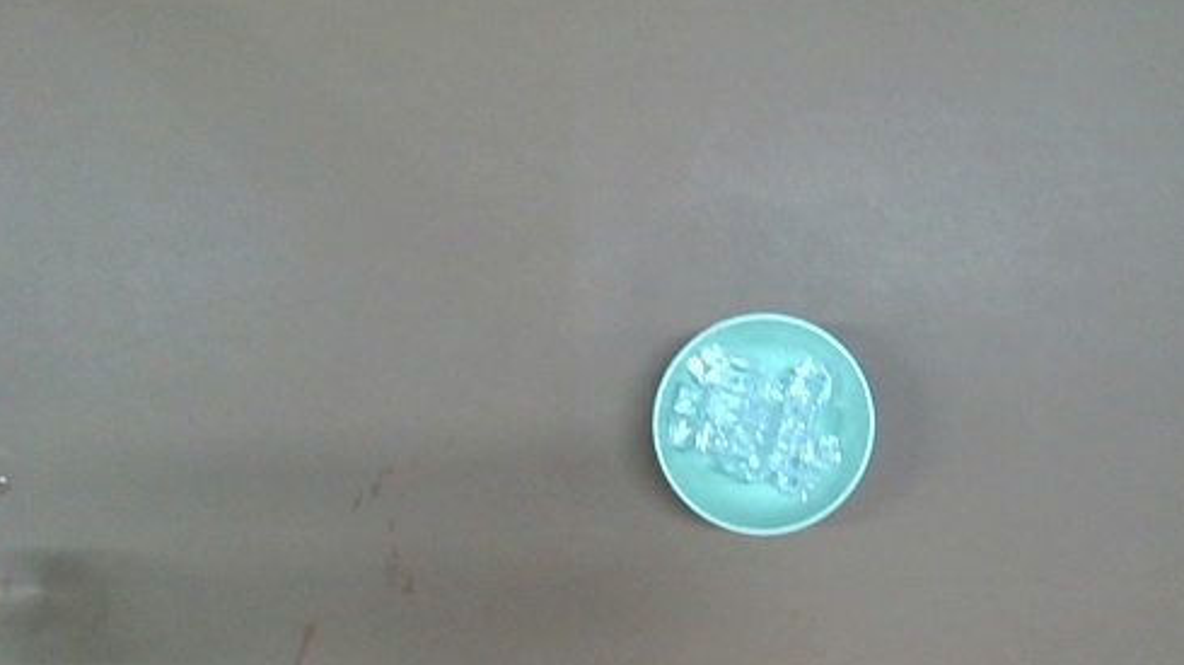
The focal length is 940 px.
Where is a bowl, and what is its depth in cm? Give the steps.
Pixel: (764, 424)
Edge pixels: (651, 425), (875, 425)
Size in pixels = 875 - 651 = 224 px
Actual size: about 13.8 cm
Distance = focal length * actual size / size in pixels = 940 * 13.8 / 224 = 57.9 cm
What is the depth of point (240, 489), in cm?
62.5
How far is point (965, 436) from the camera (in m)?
0.620
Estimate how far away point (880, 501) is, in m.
0.625
